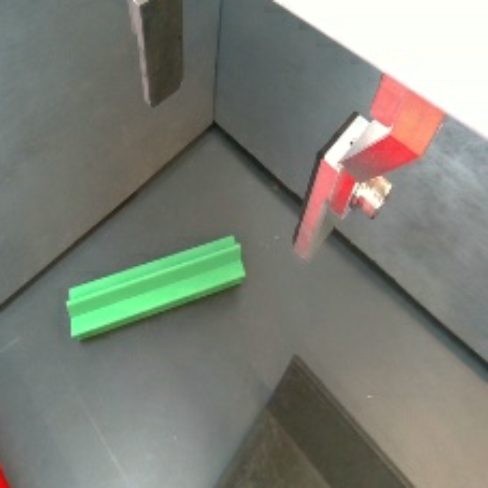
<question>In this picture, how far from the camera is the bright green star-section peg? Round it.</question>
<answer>0.29m</answer>
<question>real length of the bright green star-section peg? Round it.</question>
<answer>0.15m</answer>
